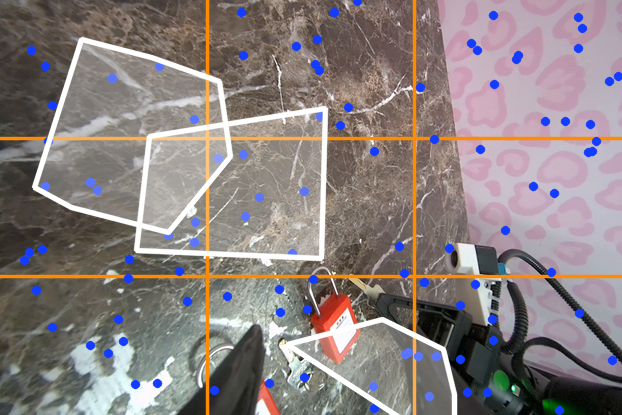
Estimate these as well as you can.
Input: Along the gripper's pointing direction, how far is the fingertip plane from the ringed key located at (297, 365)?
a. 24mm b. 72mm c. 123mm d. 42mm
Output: b.
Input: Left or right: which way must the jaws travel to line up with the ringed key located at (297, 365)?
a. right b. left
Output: b.
